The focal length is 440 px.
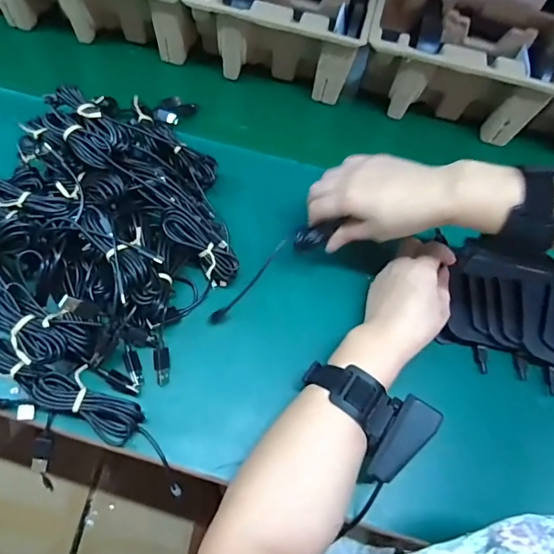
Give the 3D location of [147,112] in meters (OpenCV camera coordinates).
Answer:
(-0.154, -0.197, 0.498)

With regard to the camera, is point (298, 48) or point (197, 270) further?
point (298, 48)

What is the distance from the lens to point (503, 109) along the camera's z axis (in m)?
0.54

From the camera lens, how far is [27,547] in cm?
76.5

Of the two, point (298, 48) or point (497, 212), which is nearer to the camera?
point (497, 212)

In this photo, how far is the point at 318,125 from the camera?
0.60 meters

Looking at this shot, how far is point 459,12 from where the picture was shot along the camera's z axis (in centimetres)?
53.4

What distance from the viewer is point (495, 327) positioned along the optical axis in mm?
443

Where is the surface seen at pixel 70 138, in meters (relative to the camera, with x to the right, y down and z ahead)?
(-0.199, -0.134, 0.401)

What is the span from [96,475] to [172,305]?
22.06 inches

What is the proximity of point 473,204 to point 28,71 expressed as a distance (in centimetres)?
68.4

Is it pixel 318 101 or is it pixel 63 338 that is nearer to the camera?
pixel 63 338

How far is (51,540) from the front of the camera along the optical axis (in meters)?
0.77

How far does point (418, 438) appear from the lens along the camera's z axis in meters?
0.36

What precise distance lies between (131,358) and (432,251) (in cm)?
30.2

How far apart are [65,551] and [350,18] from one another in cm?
93.2

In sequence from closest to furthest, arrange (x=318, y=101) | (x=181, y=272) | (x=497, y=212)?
(x=497, y=212), (x=181, y=272), (x=318, y=101)

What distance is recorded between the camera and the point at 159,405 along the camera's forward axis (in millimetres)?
398

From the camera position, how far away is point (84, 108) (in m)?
0.41

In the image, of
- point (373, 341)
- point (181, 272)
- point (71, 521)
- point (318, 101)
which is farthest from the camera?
point (71, 521)

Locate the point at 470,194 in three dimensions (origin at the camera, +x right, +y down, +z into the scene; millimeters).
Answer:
(146, -65, 339)

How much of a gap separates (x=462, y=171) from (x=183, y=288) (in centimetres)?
27.2

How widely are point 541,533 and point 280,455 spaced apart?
0.16 m
